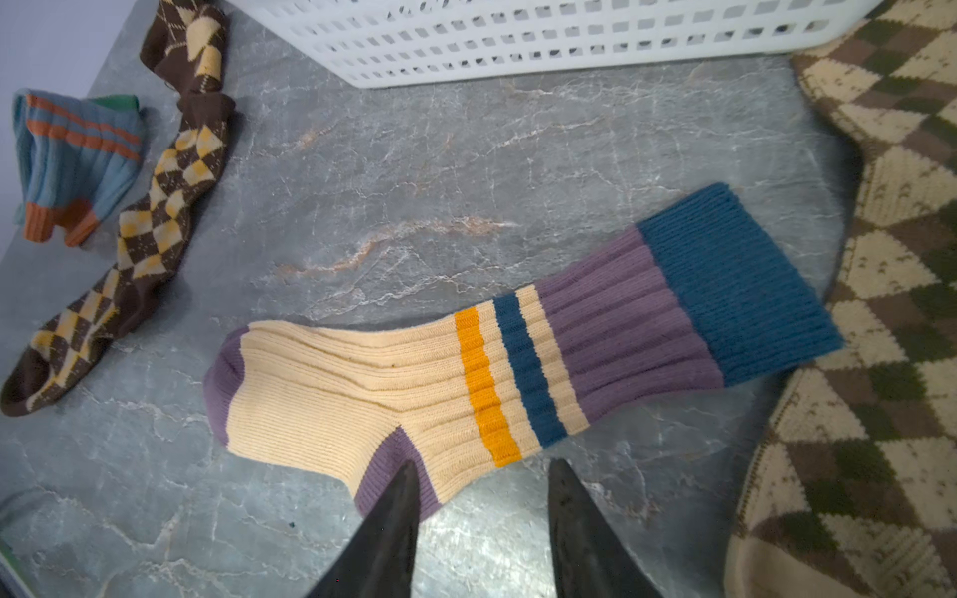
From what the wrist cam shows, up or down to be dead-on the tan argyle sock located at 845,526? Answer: Head down to aim at the tan argyle sock located at 845,526.
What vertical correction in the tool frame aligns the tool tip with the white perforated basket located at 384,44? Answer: Approximately 11.9 centimeters up.
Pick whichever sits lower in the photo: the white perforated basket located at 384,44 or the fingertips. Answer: The fingertips are lower in the photo.
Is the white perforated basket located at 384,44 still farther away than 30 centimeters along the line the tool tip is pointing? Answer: no
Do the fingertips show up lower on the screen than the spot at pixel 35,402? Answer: Yes.
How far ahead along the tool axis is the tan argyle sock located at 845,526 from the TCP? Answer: Roughly 0.6 centimeters.
